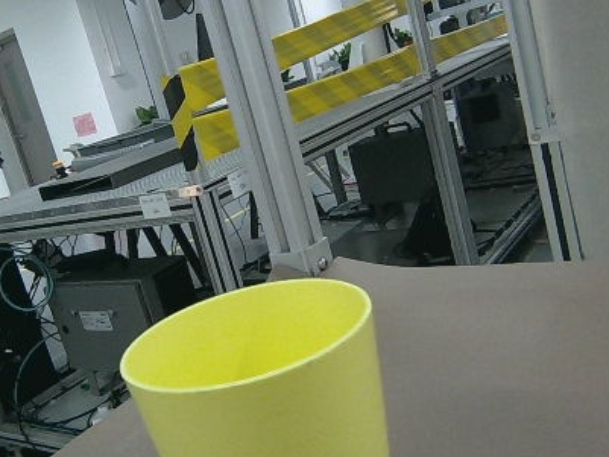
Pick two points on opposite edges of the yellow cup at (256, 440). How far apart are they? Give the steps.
Real size ≈ 6.5 cm
Edges: (160, 453), (385, 425)
Apparent size = √((385 - 160)² + (453 - 425)²) = 227 px
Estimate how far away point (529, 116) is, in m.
0.976
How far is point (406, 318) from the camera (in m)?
0.407
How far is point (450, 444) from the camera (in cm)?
27.9
